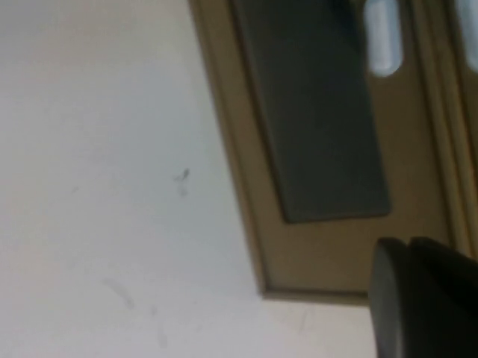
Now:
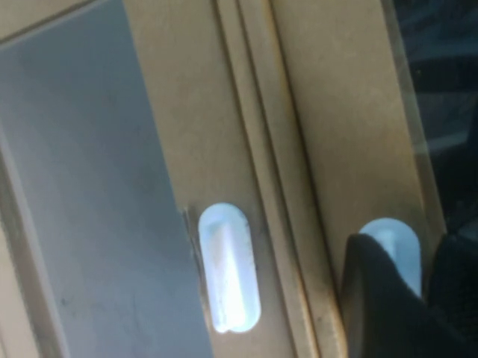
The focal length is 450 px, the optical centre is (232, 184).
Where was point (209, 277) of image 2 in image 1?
[374, 65]
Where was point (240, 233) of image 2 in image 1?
[392, 37]
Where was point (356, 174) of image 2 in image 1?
out of view
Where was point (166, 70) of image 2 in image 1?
out of view
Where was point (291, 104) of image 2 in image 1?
out of view
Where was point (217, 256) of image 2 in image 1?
[379, 52]
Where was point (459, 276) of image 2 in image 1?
on the gripper
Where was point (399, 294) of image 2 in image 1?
on the gripper
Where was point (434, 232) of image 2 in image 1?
out of view
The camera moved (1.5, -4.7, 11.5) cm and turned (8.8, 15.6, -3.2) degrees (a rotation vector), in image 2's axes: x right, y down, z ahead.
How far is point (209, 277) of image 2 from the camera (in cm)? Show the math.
Same point in image 1: (374, 65)
Lens distortion: small
With the camera's turn undone = (374, 65) rotated by (-8.8, -15.6, 3.2) degrees = (249, 145)
Parallax in y = 145 - 277 = -132 px
Pixels from centre = 145 - 184 = -39 px
Depth = (focal length * move down - pixels from centre * move ahead) / parallax = (450 * (-4.7) - (-39) * 11.5) / (-132) = (-2115 - (-448.5)) / (-132) = -1666.5 / (-132) = 12.6 cm
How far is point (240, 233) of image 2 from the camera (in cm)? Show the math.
Same point in image 1: (392, 37)
Lens distortion: small
With the camera's turn undone = (392, 37) rotated by (-8.8, -15.6, 3.2) degrees = (265, 122)
Parallax in y = 122 - 233 = -111 px
Pixels from centre = 122 - 184 = -62 px
Depth = (focal length * move down - pixels from centre * move ahead) / parallax = (450 * (-4.7) - (-62) * 11.5) / (-111) = (-2115 - (-713)) / (-111) = -1402 / (-111) = 12.6 cm
